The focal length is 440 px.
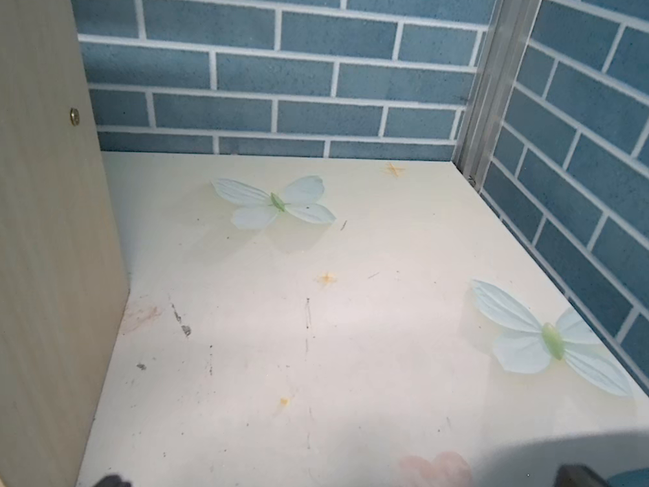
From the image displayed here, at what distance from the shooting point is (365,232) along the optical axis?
0.39 meters

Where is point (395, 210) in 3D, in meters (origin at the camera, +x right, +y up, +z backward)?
(0.070, 0.030, -0.422)

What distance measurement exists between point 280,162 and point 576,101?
0.957ft

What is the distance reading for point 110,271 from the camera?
0.830ft

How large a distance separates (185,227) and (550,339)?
29.0 cm

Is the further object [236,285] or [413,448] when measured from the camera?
[236,285]

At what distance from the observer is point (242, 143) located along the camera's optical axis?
18.76 inches

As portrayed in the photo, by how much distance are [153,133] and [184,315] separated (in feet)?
0.81

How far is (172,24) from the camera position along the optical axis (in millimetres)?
405

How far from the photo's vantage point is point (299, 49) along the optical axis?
430 millimetres

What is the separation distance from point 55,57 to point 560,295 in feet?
1.20

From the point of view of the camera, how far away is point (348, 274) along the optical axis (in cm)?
33.9

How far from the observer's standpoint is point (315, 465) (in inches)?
8.62

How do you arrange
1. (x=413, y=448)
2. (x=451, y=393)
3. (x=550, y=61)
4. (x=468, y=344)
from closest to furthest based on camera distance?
(x=413, y=448), (x=451, y=393), (x=468, y=344), (x=550, y=61)

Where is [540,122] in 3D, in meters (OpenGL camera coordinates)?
(0.224, 0.116, -0.445)

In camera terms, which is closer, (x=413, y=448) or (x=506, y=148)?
(x=413, y=448)

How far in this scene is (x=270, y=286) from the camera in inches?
12.50

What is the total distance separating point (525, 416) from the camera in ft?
0.84

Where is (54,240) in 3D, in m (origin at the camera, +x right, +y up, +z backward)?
(-0.111, 0.001, -0.181)

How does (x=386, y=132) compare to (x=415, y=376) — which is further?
(x=386, y=132)

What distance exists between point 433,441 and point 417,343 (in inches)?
2.60

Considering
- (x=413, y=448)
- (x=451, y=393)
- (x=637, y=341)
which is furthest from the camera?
(x=637, y=341)

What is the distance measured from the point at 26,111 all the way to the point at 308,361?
0.18 m
